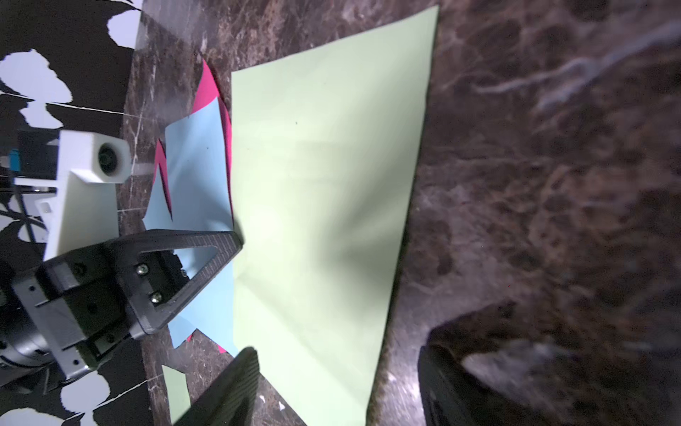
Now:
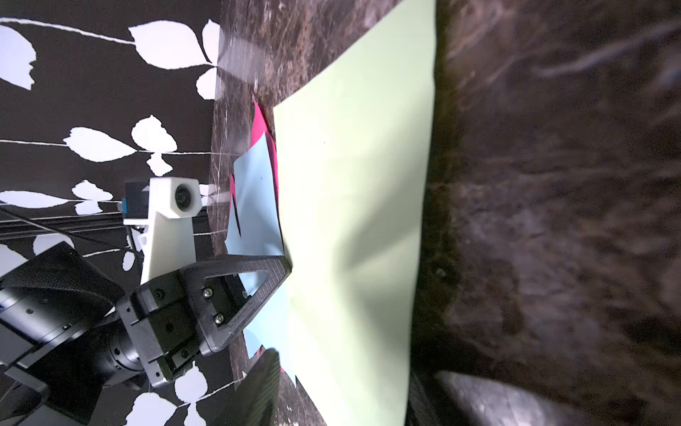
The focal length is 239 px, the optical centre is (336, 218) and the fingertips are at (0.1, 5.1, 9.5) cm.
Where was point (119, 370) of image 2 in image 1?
[4, 368]
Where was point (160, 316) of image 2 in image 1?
[80, 295]
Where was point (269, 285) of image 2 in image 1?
[217, 262]
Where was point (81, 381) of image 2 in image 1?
out of view
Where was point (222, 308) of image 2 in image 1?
[160, 286]
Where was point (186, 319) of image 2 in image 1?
[112, 299]
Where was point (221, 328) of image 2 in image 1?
[158, 308]
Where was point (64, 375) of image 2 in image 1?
out of view
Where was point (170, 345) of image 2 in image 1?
[93, 329]
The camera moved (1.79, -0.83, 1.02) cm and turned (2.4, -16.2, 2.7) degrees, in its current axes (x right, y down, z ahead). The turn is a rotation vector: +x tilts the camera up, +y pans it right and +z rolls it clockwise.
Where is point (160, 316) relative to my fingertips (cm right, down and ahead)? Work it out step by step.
Match in image 1: (80, 295)
Lens distortion: small
Without the rotation = (80, 295) rotated by (-2.4, 16.2, -2.7) degrees = (195, 297)
Shift in x = 195 - 160 = 35 px
Pixels from centre = 195 - 336 = -141 px
Depth = (focal length * move right - pixels from centre * move ahead) / shift = (239 * 1.79 - (-141) * 1.02) / 35 = (427.81 - (-143.82)) / 35 = 571.63 / 35 = 16.3 cm
Right of the camera ≈ -12.1 cm
Down from the camera ≈ 6.2 cm
From the fingertips = (right, down, depth) - fingertips = (-12.1, 6.2, 16.3) - (0.1, 5.1, 9.5) = (-12.2, 1.1, 6.8) cm
Would closing now pinch that exact spot? no
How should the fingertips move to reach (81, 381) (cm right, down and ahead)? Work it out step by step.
Match in image 1: out of view, so can't triangulate
Estimated depth ≈ 17.9 cm
Right of the camera ≈ -19.2 cm
Down from the camera ≈ 11.4 cm
From the fingertips = (right, down, depth) - fingertips = (-19.2, 11.4, 17.9) - (0.1, 5.1, 9.5) = (-19.3, 6.3, 8.4) cm
Would closing now pinch that exact spot? no
